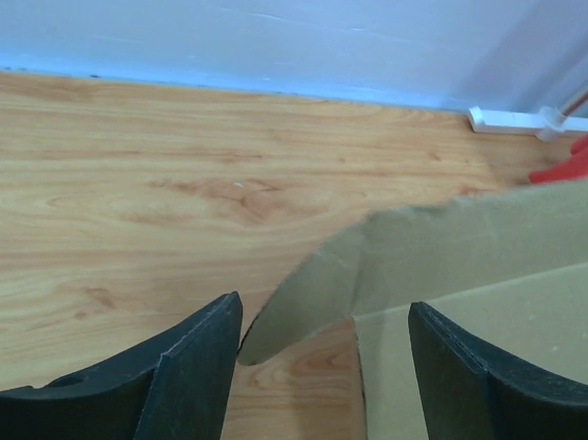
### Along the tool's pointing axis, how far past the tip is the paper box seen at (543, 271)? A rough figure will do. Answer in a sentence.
Along where the gripper points, the separation between its tips and the paper box seen at (543, 271) is 5 cm.

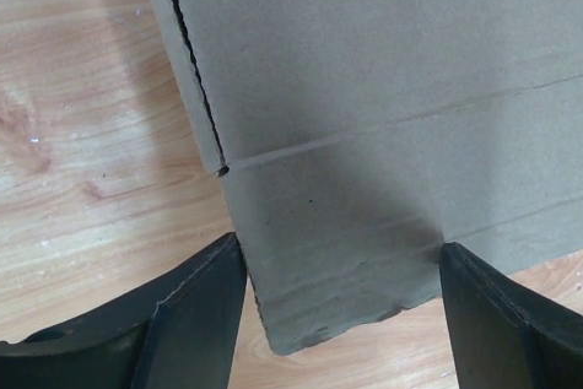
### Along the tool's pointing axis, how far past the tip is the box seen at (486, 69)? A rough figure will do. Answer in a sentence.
Along where the gripper points, the separation between its tips and the box seen at (486, 69) is 4 cm.

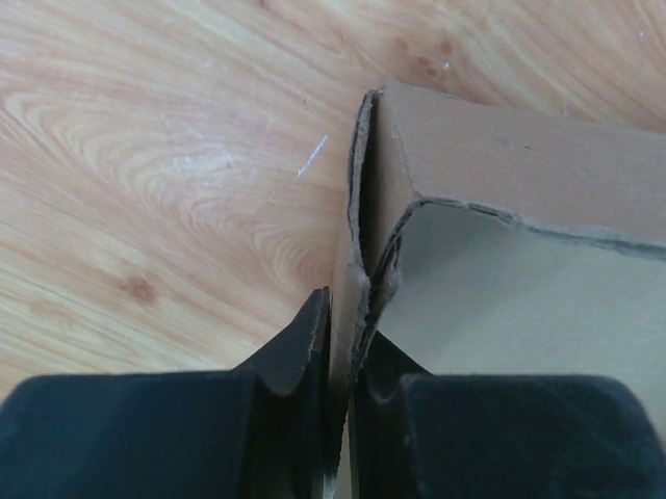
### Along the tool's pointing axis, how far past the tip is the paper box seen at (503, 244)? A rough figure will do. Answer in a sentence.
Along where the gripper points, the separation between its tips and the paper box seen at (503, 244) is 4 cm.

